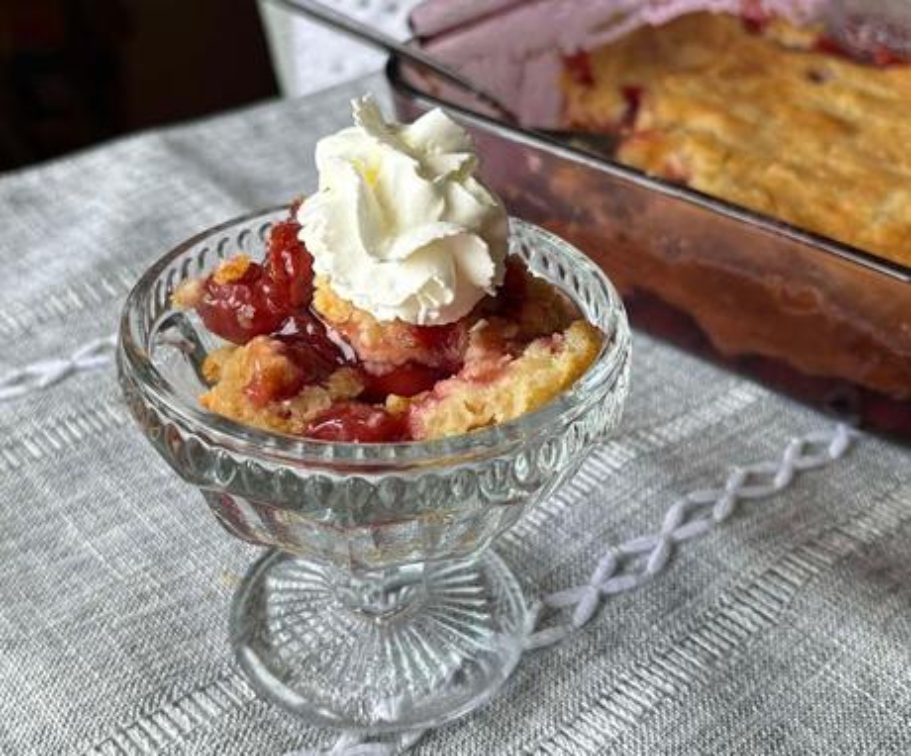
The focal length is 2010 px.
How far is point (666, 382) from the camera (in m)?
0.534
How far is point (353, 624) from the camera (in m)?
0.456
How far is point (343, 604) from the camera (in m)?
0.461
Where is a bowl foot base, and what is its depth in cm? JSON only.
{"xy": [379, 642], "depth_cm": 45.1}
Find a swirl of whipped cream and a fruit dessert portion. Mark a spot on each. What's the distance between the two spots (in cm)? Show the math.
Swirl of whipped cream: pixel (404, 218), depth ≈ 40.4 cm
Fruit dessert portion: pixel (389, 301), depth ≈ 39.7 cm
Gap across the image ≈ 1.7 cm
Depth gap = 40.4 − 39.7 = 0.7 cm
Straight-line distance = √(gap across the image² + depth gap²) = √(1.7² + 0.7²) = 1.8 cm
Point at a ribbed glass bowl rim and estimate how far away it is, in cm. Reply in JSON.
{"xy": [371, 452], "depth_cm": 38.1}
